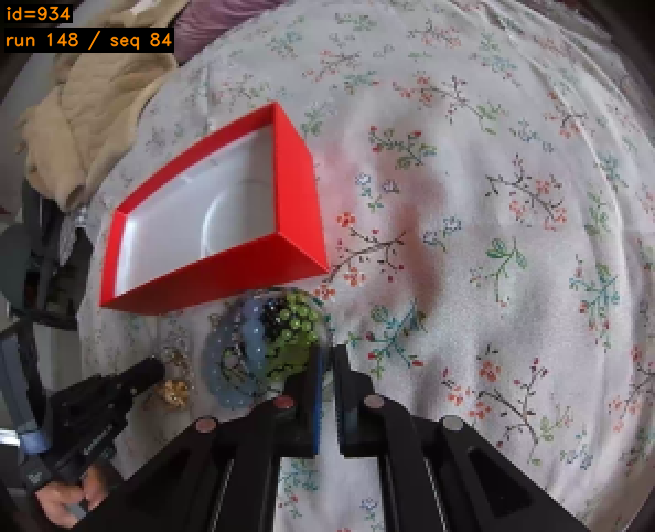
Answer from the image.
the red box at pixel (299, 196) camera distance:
12.0 cm.
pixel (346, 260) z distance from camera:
14.3 cm.
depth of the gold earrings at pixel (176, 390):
16.4 cm.
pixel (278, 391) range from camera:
13.8 cm.
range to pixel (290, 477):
12.5 cm.
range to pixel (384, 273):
13.3 cm.
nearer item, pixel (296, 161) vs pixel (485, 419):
Pixel (485, 419).
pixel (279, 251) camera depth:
10.8 cm.
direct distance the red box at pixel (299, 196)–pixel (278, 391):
10.9 cm.
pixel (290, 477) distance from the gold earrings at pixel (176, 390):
11.2 cm.
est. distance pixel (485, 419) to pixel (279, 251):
12.8 cm.
